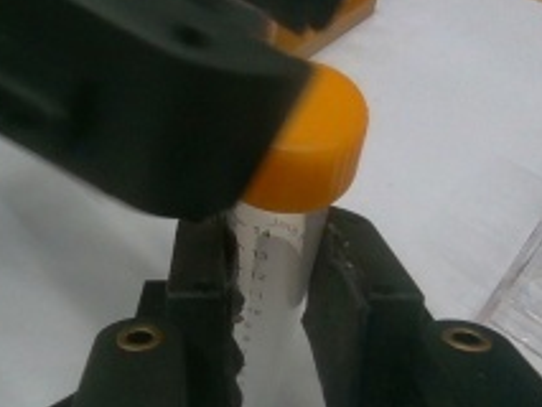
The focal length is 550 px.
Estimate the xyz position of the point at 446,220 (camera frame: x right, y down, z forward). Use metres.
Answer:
(0.084, 0.008, 0.278)

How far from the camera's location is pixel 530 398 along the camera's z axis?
6.3 cm

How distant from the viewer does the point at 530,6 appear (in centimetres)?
41.7

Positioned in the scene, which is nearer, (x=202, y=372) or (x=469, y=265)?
(x=202, y=372)

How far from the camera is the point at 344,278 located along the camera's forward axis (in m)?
0.08

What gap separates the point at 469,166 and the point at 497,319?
9.6 centimetres

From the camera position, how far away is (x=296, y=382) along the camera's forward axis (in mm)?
216

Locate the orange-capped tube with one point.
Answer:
(288, 217)

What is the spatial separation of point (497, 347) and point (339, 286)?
22 mm

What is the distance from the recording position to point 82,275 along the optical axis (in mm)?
242

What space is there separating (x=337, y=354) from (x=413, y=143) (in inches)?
9.67

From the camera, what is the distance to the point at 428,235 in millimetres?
271

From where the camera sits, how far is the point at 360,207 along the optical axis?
0.28 m

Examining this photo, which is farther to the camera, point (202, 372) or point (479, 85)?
point (479, 85)

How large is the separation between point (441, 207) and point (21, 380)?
209 millimetres

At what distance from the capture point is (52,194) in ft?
0.90

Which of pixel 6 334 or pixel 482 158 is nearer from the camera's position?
pixel 6 334

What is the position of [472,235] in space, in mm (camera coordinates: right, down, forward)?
(94, 15, 272)
